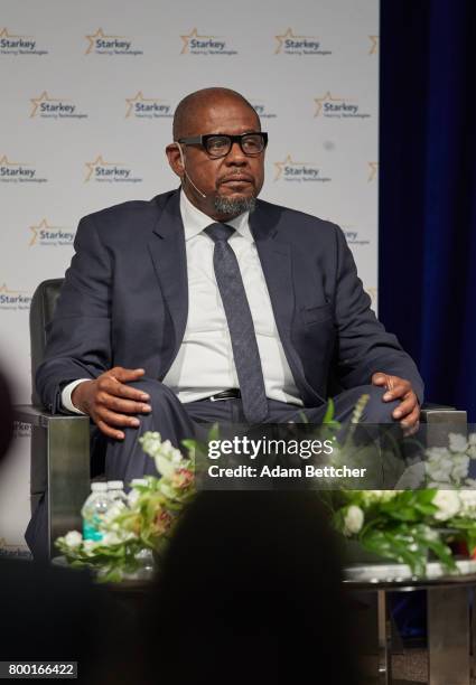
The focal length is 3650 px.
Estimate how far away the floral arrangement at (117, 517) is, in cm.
592.9
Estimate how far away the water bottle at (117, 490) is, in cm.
610.3
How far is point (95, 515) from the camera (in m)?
6.040
